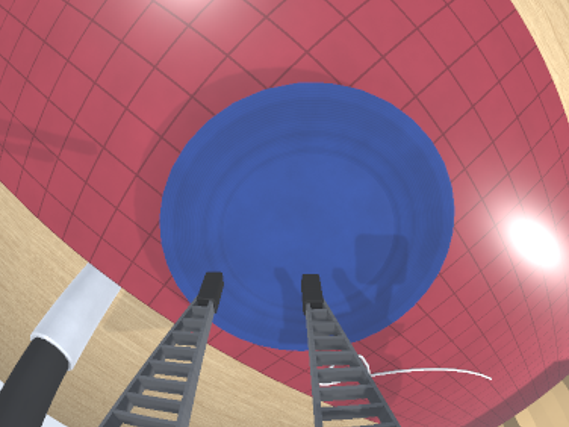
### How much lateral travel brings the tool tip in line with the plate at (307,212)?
32 mm to the right.

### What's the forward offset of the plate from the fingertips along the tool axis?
99 mm.

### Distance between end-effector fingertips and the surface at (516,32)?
319 mm.

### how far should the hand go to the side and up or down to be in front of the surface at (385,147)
92 mm to the right and 55 mm up.

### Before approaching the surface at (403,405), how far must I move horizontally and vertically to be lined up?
218 mm to the right and 369 mm down.

